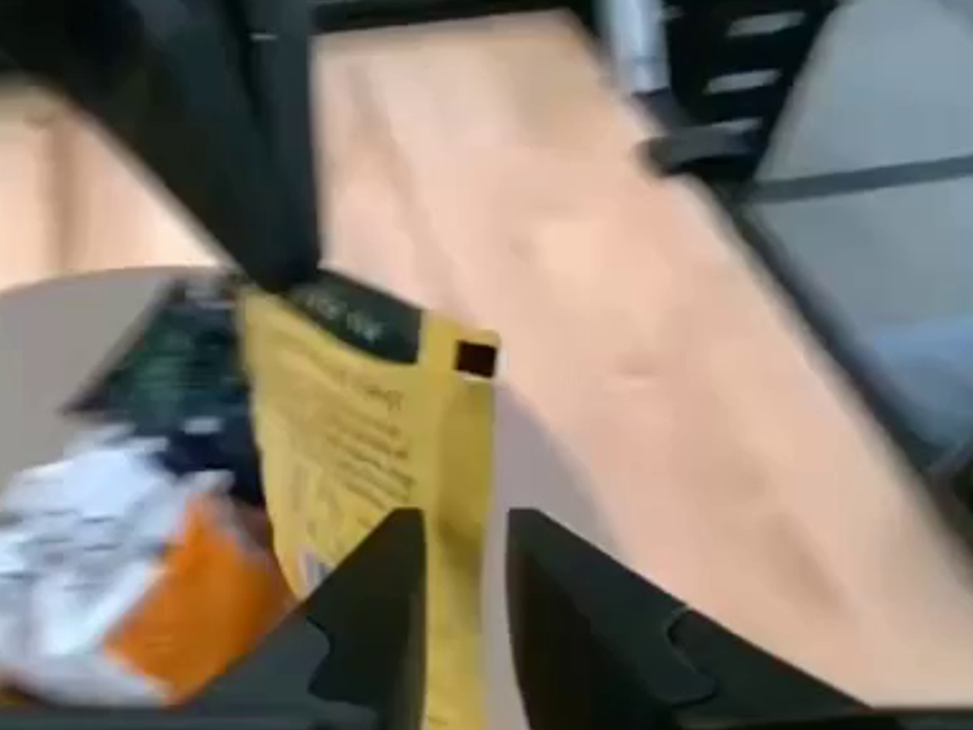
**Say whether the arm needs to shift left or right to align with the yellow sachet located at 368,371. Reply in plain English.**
To line up with the yellow sachet located at 368,371, the gripper must shift left.

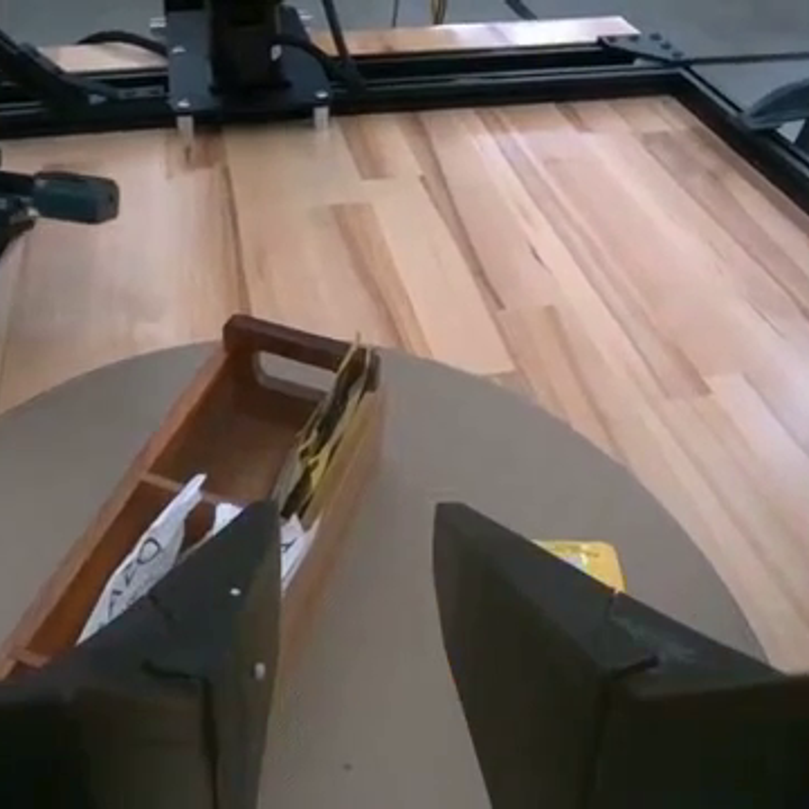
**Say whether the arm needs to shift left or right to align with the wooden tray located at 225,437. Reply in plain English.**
To line up with the wooden tray located at 225,437, the gripper must shift left.

